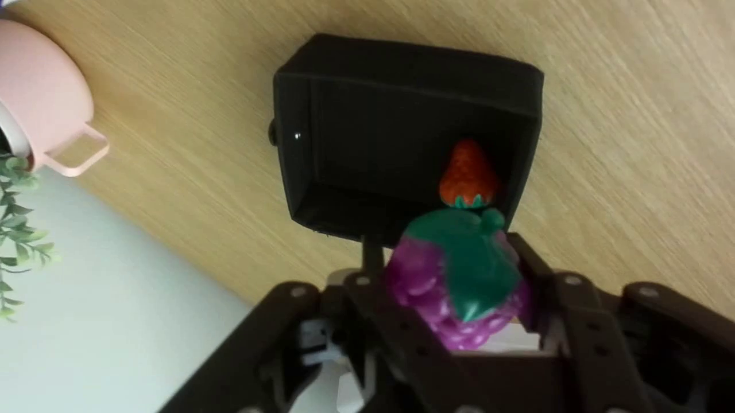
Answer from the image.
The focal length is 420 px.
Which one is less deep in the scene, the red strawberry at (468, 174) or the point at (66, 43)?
the red strawberry at (468, 174)
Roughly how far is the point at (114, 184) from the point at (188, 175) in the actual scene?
12.6 centimeters
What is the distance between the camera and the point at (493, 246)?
14.1 centimeters
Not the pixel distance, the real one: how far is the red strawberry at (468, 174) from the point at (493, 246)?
18.4 centimeters
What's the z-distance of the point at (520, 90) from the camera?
25.2 centimeters
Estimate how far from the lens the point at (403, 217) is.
35.9 centimeters
